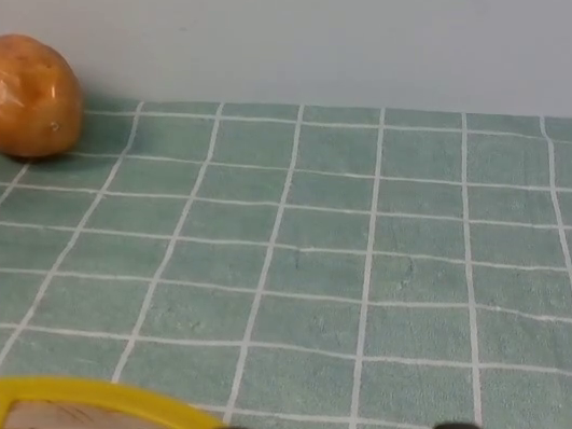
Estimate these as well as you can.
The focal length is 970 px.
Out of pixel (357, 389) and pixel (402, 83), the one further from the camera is pixel (402, 83).
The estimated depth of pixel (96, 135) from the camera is 22.4 inches.
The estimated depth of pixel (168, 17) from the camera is 22.5 inches.
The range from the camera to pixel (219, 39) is 22.5 inches.
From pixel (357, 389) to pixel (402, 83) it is 10.0 inches.
